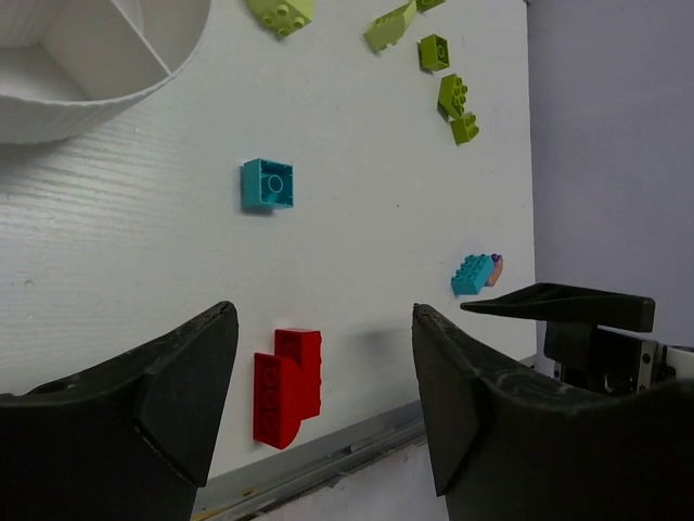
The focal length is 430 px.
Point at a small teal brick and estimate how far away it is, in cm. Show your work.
Pixel: (471, 277)
Edge pixels: (460, 267), (485, 283)
Size in pixels = sqrt((485 - 460)**2 + (283 - 267)**2) = 30 px
Physical size ~ 3.7 cm
Depth = focal length * physical size / size in pixels = 430 * 3.7 / 30 = 53.0 cm
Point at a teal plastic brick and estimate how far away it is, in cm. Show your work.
Pixel: (266, 179)
Edge pixels: (242, 183), (292, 183)
Size in pixels = 292 - 242 = 50 px
Physical size ~ 3.7 cm
Depth = focal length * physical size / size in pixels = 430 * 3.7 / 50 = 31.8 cm
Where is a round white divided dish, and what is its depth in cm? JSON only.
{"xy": [80, 60], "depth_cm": 19.1}
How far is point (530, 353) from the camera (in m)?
0.76
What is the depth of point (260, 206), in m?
0.31
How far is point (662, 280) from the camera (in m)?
0.70
